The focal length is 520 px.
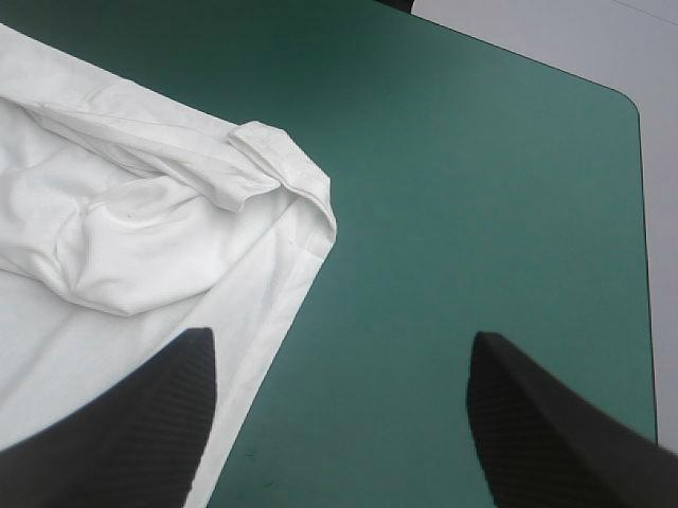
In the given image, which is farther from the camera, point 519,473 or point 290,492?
point 290,492

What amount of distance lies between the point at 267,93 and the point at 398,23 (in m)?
0.202

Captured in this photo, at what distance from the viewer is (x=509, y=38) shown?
65.2 centimetres

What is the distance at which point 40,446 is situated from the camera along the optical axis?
0.072 metres

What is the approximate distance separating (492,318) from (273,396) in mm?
207

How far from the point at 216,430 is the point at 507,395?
0.330m

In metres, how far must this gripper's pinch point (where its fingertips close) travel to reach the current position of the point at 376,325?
0.330

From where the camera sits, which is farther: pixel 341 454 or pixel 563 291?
pixel 563 291

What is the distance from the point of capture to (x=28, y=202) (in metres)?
0.426

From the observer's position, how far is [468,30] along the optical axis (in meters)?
0.646

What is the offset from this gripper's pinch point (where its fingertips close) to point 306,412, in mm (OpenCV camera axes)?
(-25, 108, 280)

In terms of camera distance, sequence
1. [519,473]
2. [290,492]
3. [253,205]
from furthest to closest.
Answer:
[253,205] → [290,492] → [519,473]

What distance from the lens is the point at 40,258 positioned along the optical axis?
41.0 centimetres

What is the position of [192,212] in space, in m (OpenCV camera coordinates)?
(-0.127, -0.015, 0.459)

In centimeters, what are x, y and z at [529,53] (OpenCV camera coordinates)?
(23.6, -21.7, 65.0)

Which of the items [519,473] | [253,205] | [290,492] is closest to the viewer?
[519,473]

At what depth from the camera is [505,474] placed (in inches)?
3.94

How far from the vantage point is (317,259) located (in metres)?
0.463

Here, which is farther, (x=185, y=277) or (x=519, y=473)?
(x=185, y=277)

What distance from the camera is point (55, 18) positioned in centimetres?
52.4

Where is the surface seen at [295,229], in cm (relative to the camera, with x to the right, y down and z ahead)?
(-3.9, 0.0, 47.3)

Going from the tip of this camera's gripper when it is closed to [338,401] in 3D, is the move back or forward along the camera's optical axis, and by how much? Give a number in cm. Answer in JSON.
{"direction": "forward", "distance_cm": 28.9}

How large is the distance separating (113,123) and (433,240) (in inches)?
12.03

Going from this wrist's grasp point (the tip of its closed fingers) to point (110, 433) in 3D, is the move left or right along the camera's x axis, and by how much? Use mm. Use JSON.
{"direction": "left", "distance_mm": 34}

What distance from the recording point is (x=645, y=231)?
0.554 m

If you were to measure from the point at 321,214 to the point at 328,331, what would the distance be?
11.2 cm

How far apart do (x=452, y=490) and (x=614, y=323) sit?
22.7 centimetres
